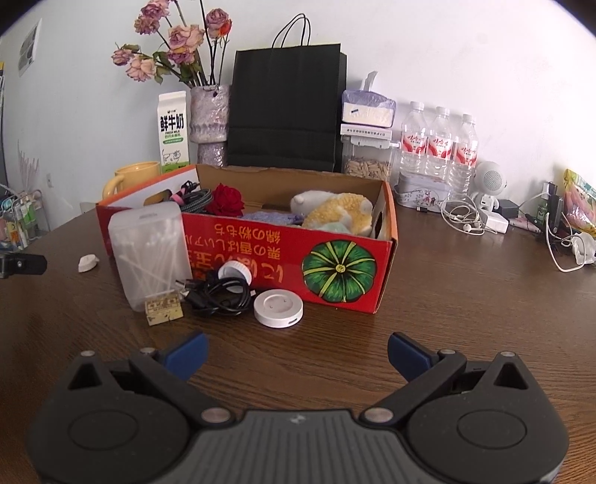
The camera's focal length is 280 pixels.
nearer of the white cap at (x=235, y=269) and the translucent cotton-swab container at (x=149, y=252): translucent cotton-swab container
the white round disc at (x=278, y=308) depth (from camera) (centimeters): 22.0
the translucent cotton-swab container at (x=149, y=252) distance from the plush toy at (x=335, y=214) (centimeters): 18.9
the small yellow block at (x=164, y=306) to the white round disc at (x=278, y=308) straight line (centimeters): 9.4
